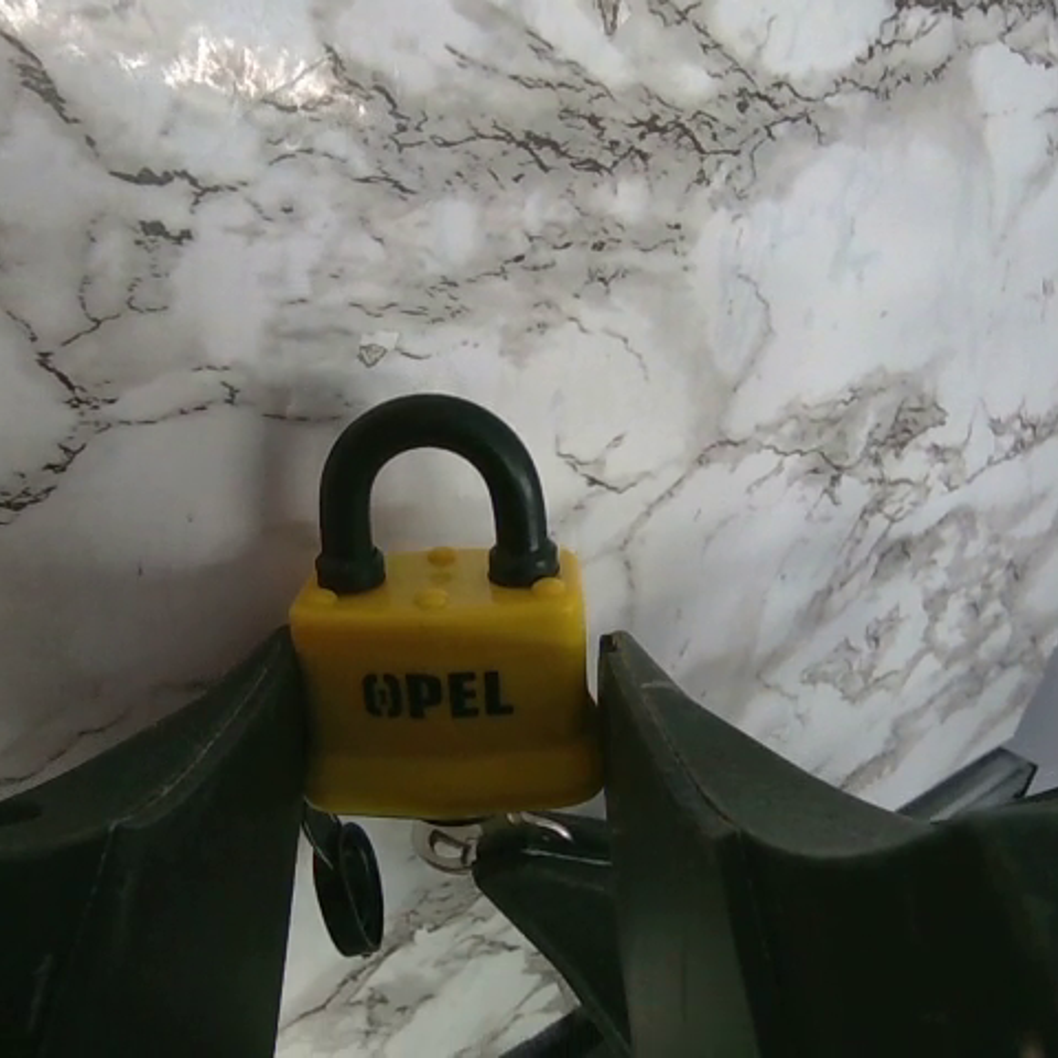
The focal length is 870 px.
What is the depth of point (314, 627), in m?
0.12
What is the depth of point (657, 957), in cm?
8.5
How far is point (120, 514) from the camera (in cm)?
12.3
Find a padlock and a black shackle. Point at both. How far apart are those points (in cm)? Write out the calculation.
Padlock: pixel (441, 655), depth ≈ 12.3 cm
Black shackle: pixel (424, 419), depth ≈ 12.2 cm
Gap in the image plane ≈ 3.3 cm
Depth gap = 12.3 − 12.2 = 0.1 cm
Total distance = √(gap in the image plane² + depth gap²) = √(3.3² + 0.1²) = 3.3 cm
